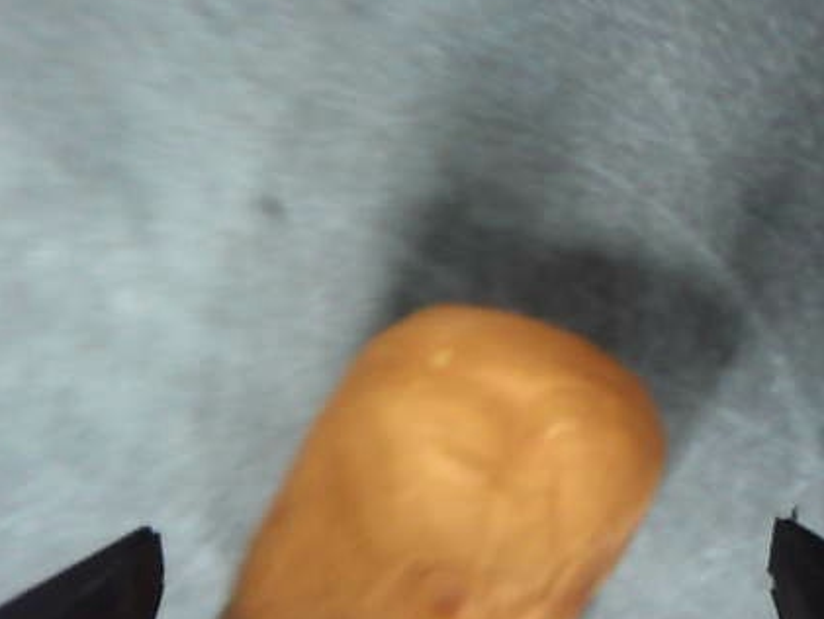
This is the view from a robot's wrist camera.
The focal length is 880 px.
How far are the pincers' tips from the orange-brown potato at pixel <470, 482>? Approx. 0.8 inches.
